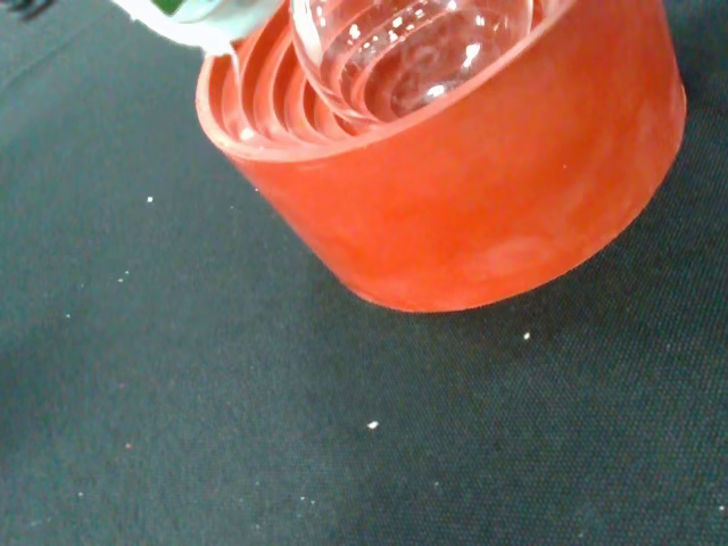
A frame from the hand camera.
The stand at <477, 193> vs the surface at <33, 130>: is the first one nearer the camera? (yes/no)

Yes

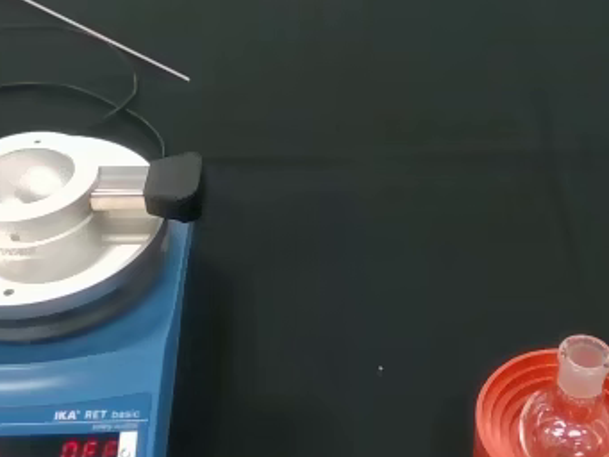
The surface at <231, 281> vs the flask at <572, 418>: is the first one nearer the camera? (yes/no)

No

